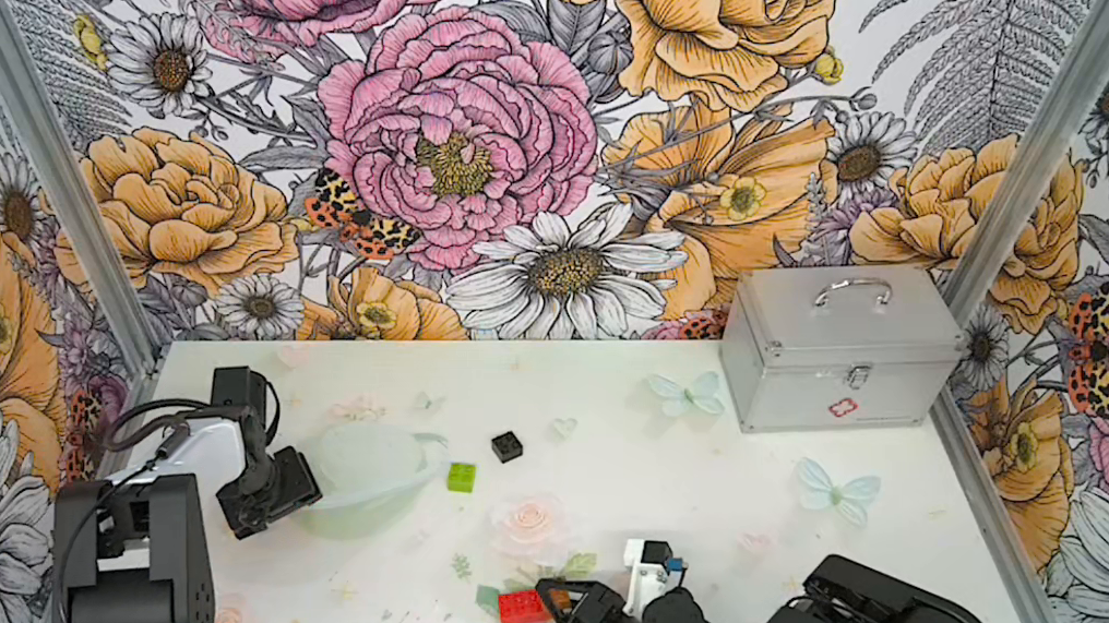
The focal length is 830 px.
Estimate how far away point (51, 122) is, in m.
0.978
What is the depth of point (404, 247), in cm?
113.6
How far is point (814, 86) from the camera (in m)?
0.965
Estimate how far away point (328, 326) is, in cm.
125.2
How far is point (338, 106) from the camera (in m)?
0.980
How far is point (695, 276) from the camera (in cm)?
117.8
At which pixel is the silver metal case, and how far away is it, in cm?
(837, 348), 106.3 cm
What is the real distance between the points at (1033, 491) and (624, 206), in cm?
63.8
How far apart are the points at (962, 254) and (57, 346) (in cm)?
121.2
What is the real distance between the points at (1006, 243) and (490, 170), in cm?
68.7
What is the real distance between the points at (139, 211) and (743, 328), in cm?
81.3
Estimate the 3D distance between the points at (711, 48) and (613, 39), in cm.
11.1
